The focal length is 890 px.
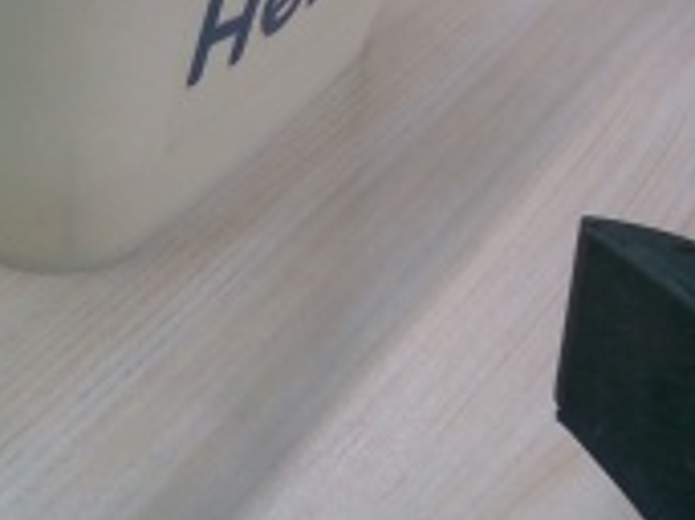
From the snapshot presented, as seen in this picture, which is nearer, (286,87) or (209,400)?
(209,400)

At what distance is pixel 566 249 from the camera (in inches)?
8.64

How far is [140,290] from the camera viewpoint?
0.597 ft

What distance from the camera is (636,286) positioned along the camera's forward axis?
92 millimetres

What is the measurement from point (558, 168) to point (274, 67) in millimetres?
82

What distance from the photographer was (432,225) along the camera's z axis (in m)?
0.215

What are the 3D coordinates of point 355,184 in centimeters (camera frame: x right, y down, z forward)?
(0.1, -1.8, 21.8)

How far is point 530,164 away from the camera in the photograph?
9.31 inches

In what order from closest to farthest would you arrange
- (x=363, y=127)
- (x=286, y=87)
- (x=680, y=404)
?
(x=680, y=404) → (x=286, y=87) → (x=363, y=127)

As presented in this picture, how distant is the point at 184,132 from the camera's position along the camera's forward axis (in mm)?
174

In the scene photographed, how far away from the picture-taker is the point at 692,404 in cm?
8.6

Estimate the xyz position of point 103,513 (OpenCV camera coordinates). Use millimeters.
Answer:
(-42, 44, 150)

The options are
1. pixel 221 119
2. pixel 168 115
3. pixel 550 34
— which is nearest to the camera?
pixel 168 115

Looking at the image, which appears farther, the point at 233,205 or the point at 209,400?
the point at 233,205

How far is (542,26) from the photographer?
0.923 ft

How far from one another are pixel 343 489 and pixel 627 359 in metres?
0.083

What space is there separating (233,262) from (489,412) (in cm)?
6.0

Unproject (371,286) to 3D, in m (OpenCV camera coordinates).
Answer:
(0.004, 0.006, 0.198)

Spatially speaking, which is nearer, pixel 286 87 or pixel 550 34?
pixel 286 87

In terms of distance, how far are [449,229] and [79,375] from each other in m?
0.094

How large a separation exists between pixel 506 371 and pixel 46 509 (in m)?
0.096

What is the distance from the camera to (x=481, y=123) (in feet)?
0.797

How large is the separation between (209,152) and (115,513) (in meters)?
0.079
